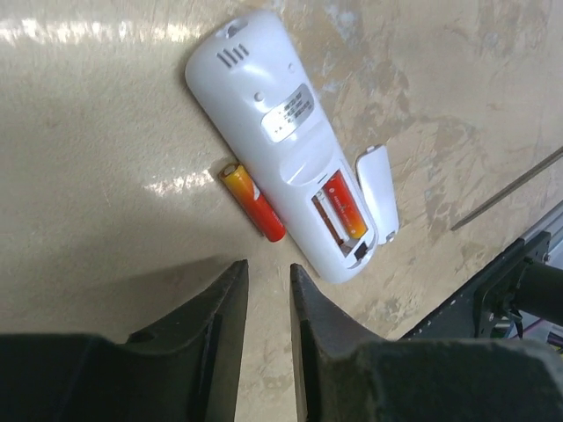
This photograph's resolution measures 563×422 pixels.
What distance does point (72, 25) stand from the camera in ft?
0.337

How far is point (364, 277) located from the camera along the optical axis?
9.18 inches

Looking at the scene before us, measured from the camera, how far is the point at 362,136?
0.197m

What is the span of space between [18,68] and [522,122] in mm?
399

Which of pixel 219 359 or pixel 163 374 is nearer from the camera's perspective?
pixel 163 374

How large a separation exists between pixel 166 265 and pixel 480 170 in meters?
0.286

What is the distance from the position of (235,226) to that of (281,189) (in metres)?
0.029

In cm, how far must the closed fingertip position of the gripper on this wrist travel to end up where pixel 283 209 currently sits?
2.8

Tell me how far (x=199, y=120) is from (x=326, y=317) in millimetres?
91

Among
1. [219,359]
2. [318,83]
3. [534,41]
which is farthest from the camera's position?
[534,41]

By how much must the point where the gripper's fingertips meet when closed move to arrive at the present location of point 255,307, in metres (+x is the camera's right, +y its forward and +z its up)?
(-0.008, 0.030, -0.024)

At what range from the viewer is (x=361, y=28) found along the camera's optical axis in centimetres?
17.5

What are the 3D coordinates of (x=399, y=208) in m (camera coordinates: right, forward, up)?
(0.079, 0.240, 0.003)

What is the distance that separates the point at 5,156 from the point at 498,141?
0.356m

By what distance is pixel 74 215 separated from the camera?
11.6 centimetres

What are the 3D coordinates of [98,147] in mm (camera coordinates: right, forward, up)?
(-64, 115, 23)

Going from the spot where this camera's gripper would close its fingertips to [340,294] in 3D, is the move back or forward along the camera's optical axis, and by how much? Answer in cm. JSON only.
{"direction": "forward", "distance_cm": 7.3}

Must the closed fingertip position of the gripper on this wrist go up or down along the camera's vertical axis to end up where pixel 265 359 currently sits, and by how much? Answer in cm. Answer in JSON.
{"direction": "down", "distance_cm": 5.7}

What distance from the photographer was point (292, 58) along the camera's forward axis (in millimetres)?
131

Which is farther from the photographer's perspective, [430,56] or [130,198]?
[430,56]

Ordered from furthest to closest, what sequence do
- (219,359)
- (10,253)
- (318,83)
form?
1. (318,83)
2. (10,253)
3. (219,359)

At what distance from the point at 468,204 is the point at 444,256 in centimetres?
5.2

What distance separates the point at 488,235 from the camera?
1.182 feet

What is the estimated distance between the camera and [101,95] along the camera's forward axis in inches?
4.41

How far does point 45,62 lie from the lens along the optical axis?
0.101 m

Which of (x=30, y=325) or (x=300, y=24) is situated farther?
(x=300, y=24)

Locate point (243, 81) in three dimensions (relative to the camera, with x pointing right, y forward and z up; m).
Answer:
(-0.016, 0.121, 0.047)
